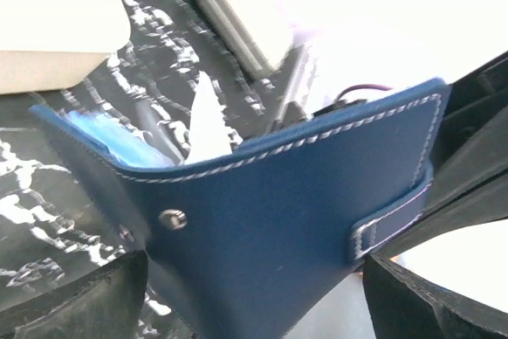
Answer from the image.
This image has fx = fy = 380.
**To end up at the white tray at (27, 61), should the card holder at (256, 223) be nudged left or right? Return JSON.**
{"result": "left"}

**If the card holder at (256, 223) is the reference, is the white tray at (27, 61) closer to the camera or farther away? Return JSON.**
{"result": "farther"}

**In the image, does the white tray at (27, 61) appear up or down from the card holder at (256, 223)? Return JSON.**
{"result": "up"}

